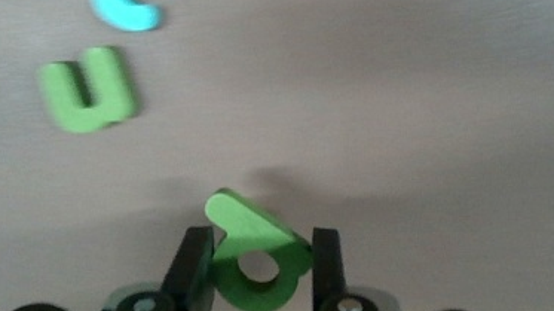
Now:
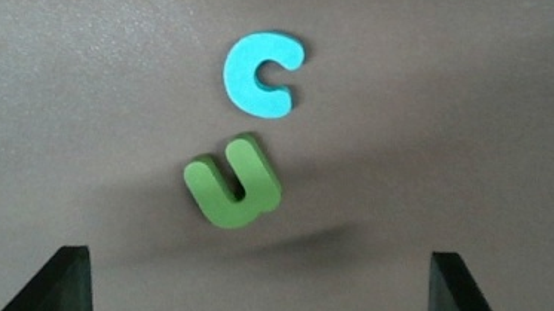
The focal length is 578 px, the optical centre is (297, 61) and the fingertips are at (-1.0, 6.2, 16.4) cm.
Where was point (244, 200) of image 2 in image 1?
[92, 106]
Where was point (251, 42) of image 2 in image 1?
out of view
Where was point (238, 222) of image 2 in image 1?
[82, 127]
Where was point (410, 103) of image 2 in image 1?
[271, 38]
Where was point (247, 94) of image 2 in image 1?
[109, 5]
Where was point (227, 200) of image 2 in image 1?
[76, 105]
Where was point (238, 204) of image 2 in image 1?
[85, 109]
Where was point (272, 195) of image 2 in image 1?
[119, 105]
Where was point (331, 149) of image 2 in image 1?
[189, 72]
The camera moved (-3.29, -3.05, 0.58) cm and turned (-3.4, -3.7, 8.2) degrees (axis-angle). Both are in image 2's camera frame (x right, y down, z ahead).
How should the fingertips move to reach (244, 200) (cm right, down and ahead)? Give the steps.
Same point in image 1: (92, 106)
Lens distortion: small
Without the rotation = (92, 106) rotated by (3.4, 3.7, -8.2) degrees = (140, 97)
Disparity in x = 140 - 244 = -104 px
Pixels from centre = 140 - 297 = -157 px
Depth = (focal length * move right - pixels from centre * move ahead) / disparity = (578 * (-3.29) - (-157) * 0.58) / (-104) = (-1901.62 - (-91.06)) / (-104) = -1810.56 / (-104) = 17.4 cm
Right of the camera = (x - centre x) * depth / focal length = (244 - 297) * 17.4 / 578 = -1.6 cm
Down from the camera = (y - centre y) * depth / focal length = (200 - 61) * 17.4 / 578 = 4.2 cm
From the fingertips = (right, down, depth) - fingertips = (-1.6, 4.2, 17.4) - (-1.0, 6.2, 16.4) = (-0.6, -2.0, 1.0) cm
Would the fingertips close on that exact spot? no
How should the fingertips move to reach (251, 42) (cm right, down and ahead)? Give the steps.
Same point in image 1: out of view, so can't triangulate
Depth by eye ~ 16.7 cm
Right of the camera = (x - centre x) * depth / focal length = (251 - 297) * 16.7 / 578 = -1.3 cm
Down from the camera = (y - centre y) * depth / focal length = (42 - 61) * 16.7 / 578 = -0.5 cm
From the fingertips = (right, down, depth) - fingertips = (-1.3, -0.5, 16.7) - (-1.0, 6.2, 16.4) = (-0.3, -6.7, 0.3) cm
Would the fingertips close on that exact spot? no
